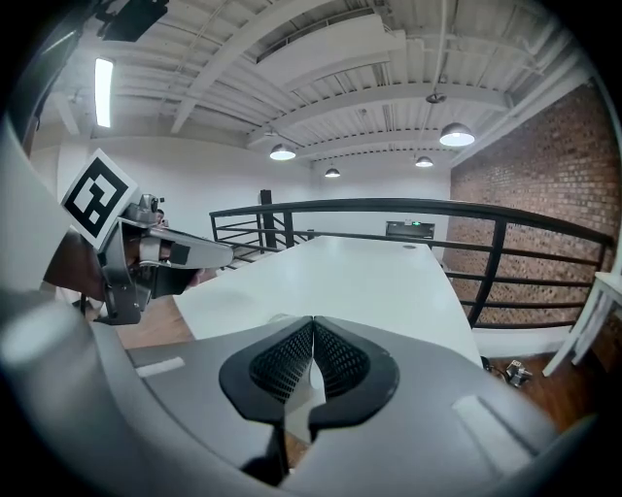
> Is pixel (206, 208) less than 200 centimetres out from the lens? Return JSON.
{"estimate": false}
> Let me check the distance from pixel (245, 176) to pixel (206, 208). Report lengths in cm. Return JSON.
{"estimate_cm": 142.6}
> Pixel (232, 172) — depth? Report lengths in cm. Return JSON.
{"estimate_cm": 329.9}
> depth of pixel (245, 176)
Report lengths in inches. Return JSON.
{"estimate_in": 143.4}
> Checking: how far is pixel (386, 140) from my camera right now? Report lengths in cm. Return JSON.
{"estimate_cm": 346.3}
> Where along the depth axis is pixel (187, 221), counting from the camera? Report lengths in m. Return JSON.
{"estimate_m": 2.552}
